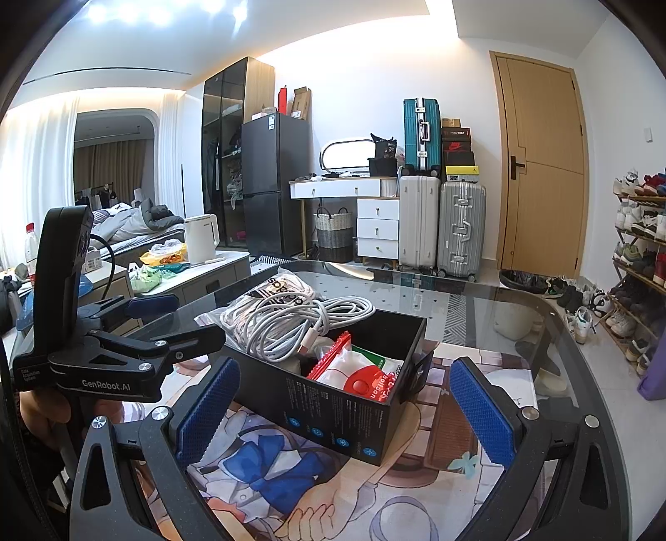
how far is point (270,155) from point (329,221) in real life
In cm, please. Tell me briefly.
Close to 86cm.
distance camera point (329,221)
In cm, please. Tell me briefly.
210cm from the camera.
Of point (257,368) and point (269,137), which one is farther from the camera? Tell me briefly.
It's point (269,137).
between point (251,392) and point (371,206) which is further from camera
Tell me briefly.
point (371,206)
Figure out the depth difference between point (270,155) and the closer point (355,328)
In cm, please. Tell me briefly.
Around 180cm, I think.
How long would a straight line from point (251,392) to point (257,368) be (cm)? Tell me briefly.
Looks like 4cm.
